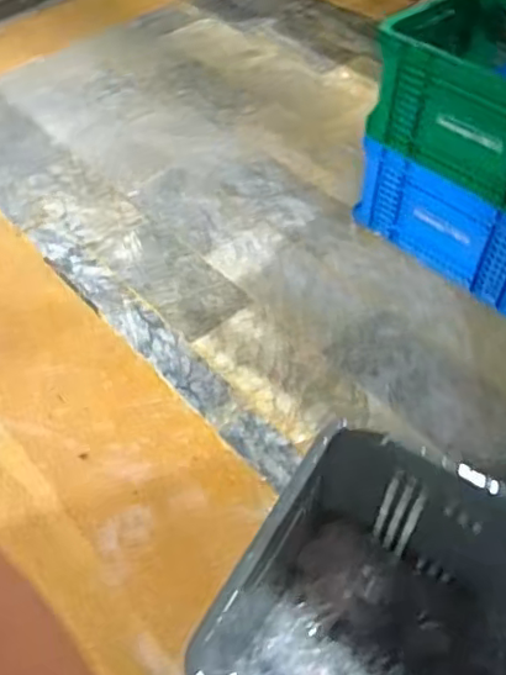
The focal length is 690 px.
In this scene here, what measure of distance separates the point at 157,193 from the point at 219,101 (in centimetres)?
52.8

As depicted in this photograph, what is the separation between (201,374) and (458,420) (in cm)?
51.8

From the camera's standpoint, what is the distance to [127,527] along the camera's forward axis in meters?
1.27

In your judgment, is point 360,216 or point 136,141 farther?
point 136,141

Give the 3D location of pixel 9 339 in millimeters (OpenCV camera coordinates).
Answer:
(-563, 5, 1515)

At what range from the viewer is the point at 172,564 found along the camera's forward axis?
1.23 metres

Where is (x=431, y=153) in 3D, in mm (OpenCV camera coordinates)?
(376, -402, 1557)

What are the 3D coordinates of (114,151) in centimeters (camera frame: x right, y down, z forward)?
(-42.8, -56.9, 203.4)

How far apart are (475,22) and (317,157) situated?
530 mm

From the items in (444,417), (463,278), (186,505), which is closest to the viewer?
(186,505)

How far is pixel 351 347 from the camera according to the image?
4.986 feet

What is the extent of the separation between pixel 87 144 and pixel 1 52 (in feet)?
2.13

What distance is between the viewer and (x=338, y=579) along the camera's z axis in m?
0.93

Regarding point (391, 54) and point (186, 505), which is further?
point (391, 54)

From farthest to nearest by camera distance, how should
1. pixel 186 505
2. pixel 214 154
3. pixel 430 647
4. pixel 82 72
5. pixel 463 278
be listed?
pixel 82 72, pixel 214 154, pixel 463 278, pixel 186 505, pixel 430 647

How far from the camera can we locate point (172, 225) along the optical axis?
5.929 feet

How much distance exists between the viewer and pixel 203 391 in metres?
1.46

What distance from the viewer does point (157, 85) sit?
2.24 meters

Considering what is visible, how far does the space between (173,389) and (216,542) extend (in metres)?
0.34

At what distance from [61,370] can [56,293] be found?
0.790 feet

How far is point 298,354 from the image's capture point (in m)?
1.52

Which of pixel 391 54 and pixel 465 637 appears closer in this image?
pixel 465 637

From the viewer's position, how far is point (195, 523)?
1.28 m
